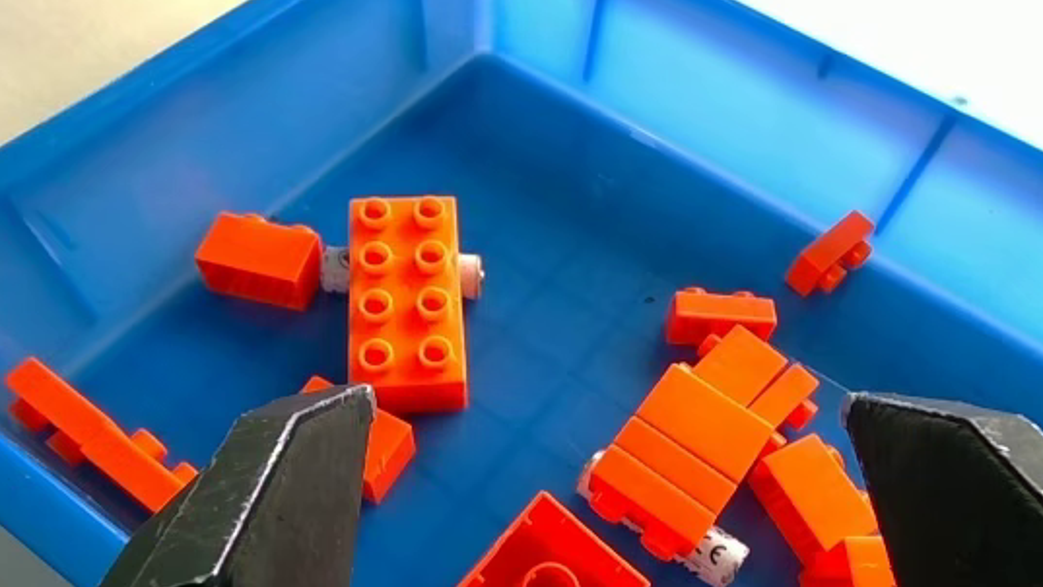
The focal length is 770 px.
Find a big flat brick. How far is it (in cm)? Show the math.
Pixel: (408, 300)
Edges: (348, 305), (463, 305)
Span in pixels = 463 - 348 = 115 px
Actual span ≈ 2.9 cm
Distance = focal length × actual span / span in pixels = 770 × 2.9 / 115 = 19.4 cm
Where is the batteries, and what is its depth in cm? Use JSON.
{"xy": [717, 558], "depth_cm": 18.5}
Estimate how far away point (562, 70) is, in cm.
26.7
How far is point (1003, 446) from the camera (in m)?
0.071
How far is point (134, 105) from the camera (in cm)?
17.8
